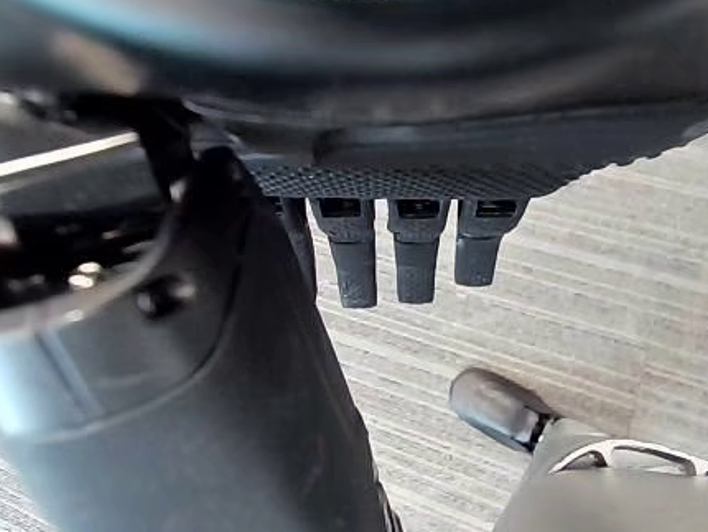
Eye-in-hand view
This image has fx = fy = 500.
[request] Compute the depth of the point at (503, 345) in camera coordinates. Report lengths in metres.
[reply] 0.621 m.
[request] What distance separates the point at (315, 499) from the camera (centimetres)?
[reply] 7.0 cm.
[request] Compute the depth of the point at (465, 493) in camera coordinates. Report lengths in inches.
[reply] 25.2 in.
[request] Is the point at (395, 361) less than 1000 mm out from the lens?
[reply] Yes.
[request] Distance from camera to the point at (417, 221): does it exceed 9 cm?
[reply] Yes.
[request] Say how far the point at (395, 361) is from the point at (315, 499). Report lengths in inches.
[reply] 24.5 in.
